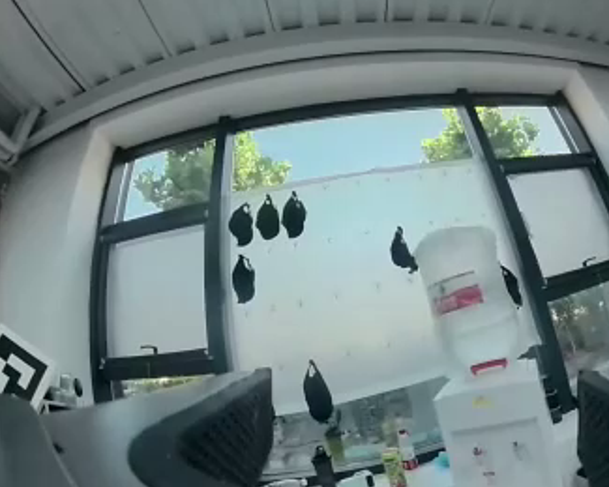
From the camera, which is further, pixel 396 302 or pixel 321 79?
pixel 321 79

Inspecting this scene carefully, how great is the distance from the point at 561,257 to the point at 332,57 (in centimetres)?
199.4

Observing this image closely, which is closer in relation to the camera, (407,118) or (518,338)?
(518,338)

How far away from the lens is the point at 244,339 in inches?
63.42

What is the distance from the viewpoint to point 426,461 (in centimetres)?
110.1

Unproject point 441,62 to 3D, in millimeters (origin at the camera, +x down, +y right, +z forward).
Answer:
(-1234, 818, 1537)

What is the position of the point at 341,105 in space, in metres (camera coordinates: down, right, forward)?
(-1.000, 0.223, 1.957)

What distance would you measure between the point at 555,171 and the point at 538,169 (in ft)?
0.550

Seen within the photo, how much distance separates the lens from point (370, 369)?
1.392 metres

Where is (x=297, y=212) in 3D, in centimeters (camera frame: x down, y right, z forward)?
(-18.7, -4.9, 177.6)

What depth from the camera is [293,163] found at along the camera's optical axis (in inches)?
76.23

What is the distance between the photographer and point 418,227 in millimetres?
1560

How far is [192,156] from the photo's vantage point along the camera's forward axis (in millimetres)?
2153

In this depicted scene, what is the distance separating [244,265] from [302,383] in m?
0.736

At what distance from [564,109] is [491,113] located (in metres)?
0.675

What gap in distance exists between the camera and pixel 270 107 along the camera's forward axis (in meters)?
2.028

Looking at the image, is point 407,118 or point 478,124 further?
point 407,118

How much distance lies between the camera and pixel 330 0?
151.7 cm

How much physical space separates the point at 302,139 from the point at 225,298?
3.807ft

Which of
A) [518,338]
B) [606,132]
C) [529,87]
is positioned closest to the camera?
[518,338]

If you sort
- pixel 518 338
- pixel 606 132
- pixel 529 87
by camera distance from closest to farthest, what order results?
pixel 518 338, pixel 606 132, pixel 529 87

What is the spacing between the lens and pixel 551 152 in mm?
1509

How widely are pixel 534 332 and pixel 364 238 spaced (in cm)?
113.7
